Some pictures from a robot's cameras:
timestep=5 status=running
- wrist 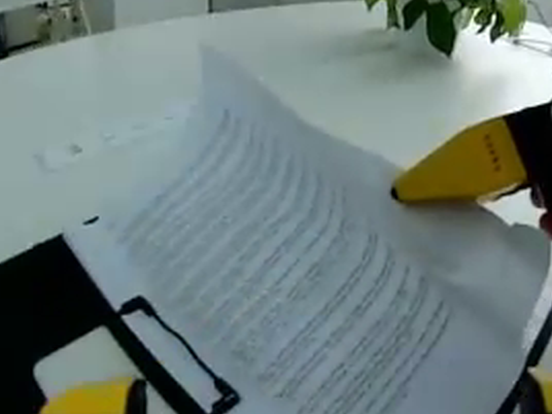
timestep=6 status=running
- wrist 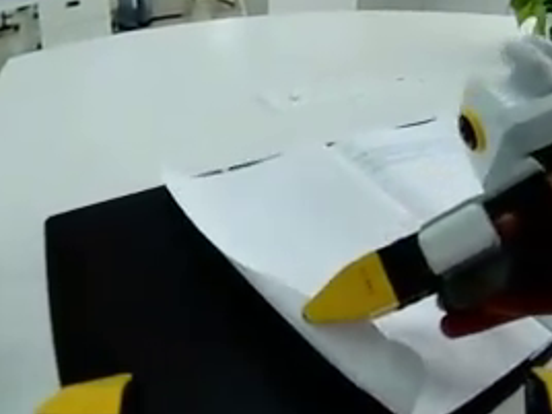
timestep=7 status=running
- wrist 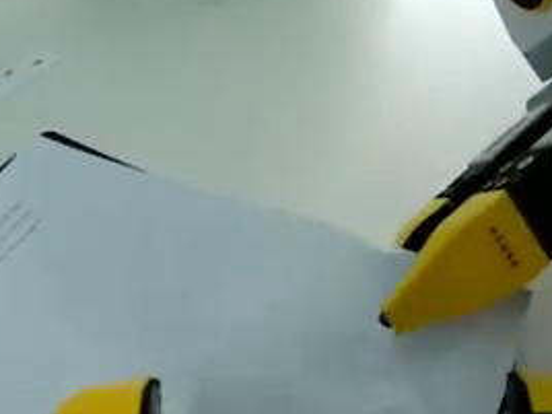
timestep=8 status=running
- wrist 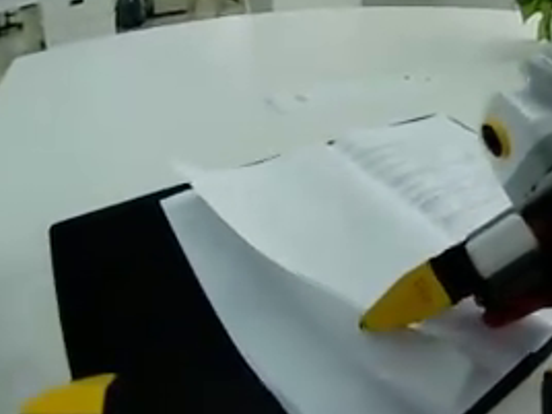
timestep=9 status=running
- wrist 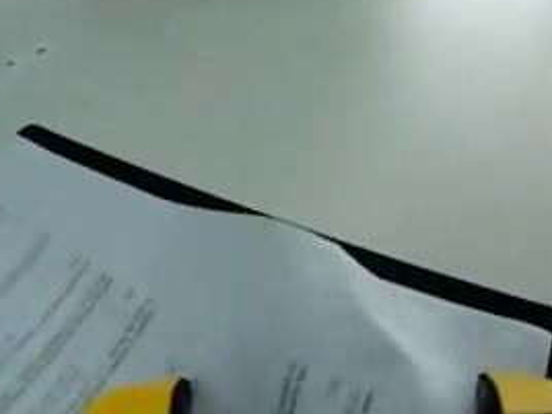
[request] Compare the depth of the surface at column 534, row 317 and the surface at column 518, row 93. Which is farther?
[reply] surface at column 518, row 93
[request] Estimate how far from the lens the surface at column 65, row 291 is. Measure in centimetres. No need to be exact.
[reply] 16
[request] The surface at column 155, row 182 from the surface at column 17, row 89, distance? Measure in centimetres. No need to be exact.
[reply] 20
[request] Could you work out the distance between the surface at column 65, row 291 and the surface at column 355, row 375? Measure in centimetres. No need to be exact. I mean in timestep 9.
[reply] 11
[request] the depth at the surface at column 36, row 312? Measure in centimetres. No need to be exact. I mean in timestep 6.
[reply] 28
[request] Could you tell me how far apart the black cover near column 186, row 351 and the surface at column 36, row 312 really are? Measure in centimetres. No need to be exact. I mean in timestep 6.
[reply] 12
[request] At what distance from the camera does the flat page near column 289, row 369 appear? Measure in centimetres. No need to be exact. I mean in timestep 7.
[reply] 15
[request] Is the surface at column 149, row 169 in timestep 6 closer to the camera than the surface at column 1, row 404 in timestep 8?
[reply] No.
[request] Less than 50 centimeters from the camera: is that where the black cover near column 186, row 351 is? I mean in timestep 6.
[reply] Yes.
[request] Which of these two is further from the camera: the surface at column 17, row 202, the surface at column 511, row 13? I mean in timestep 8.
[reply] surface at column 511, row 13
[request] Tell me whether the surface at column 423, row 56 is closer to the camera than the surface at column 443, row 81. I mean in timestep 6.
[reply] No.
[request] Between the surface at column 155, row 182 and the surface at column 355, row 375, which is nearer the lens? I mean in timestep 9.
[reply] surface at column 355, row 375
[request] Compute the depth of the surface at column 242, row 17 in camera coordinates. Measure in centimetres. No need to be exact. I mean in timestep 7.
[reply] 42
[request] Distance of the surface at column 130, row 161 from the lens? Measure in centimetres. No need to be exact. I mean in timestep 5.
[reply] 42
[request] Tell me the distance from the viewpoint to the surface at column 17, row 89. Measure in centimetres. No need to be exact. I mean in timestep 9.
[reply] 30
